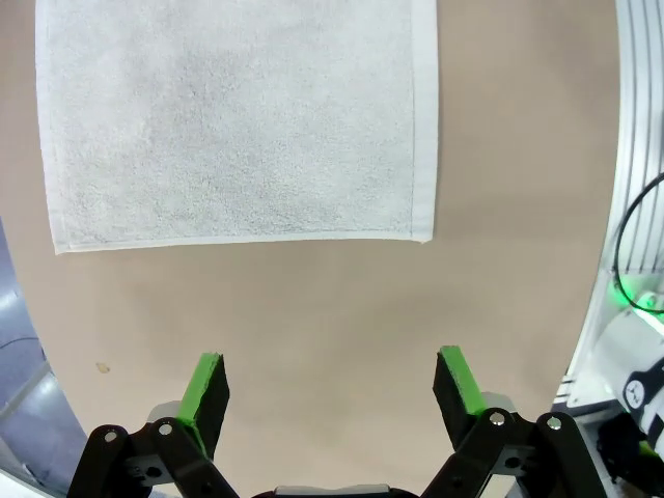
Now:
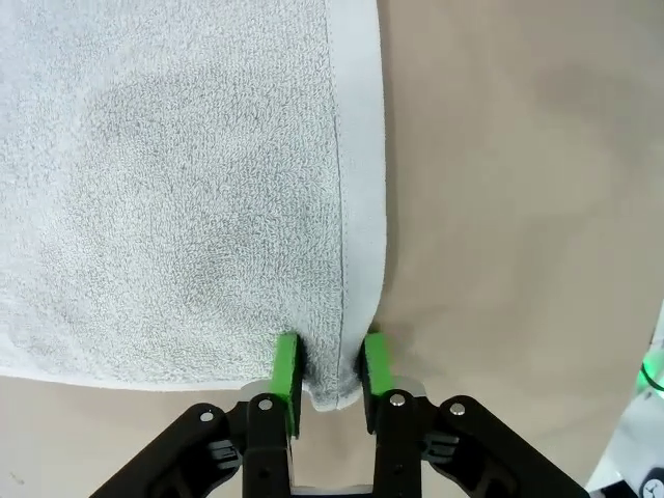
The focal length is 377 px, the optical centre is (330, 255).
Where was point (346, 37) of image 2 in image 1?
[420, 33]
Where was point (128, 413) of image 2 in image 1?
[255, 263]
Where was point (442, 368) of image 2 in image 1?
[468, 223]
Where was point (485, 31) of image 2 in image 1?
[494, 34]
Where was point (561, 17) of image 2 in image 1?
[539, 25]
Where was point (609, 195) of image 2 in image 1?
[566, 128]
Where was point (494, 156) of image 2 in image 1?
[496, 101]
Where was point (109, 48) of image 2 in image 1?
[277, 20]
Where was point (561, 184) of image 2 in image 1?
[535, 119]
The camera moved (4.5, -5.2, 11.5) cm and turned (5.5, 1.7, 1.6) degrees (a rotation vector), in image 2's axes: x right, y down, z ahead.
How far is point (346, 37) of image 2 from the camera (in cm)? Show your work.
Match in image 1: (420, 33)
Lens distortion: too large to triangulate
Depth by eye ~ 12.1 cm
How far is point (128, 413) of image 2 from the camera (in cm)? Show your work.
Match in image 1: (255, 263)
Lens distortion: too large to triangulate
Depth by eye ~ 17.5 cm
